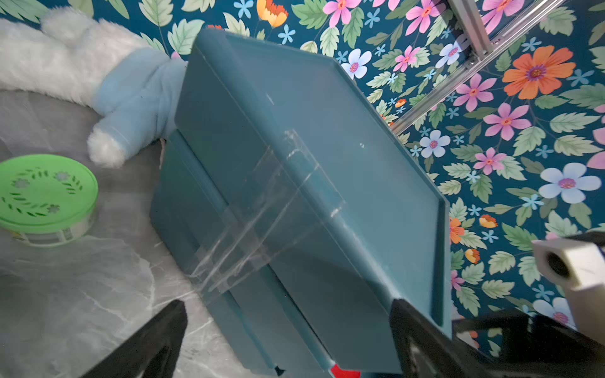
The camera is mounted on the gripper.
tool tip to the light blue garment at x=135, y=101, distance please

0.283 m

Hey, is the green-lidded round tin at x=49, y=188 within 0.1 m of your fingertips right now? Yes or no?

no

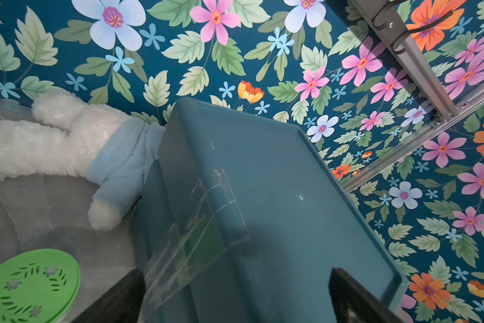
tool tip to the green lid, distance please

0.212 m

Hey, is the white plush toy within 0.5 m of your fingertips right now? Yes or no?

yes

